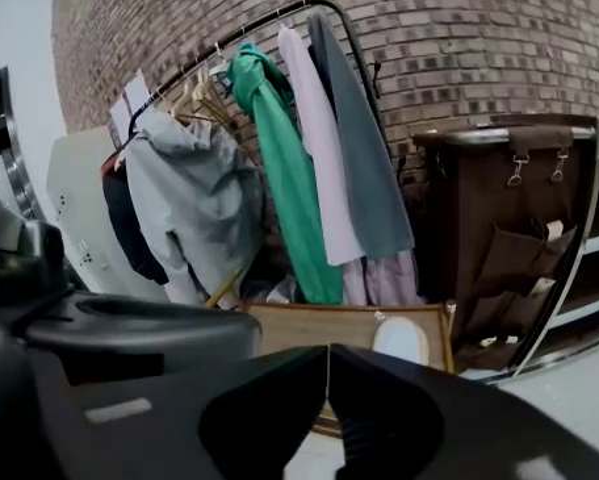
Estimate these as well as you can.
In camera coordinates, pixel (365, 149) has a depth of 12.7 in.
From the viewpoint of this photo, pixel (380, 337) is 16.1 in away.
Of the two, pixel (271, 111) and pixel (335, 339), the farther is pixel (335, 339).
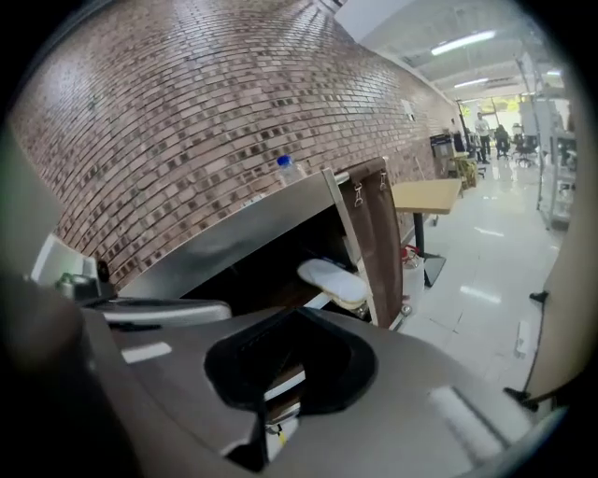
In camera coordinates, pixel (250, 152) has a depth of 26.7 in.
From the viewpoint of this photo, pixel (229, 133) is 24.0 in away.
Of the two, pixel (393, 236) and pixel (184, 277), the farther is pixel (393, 236).
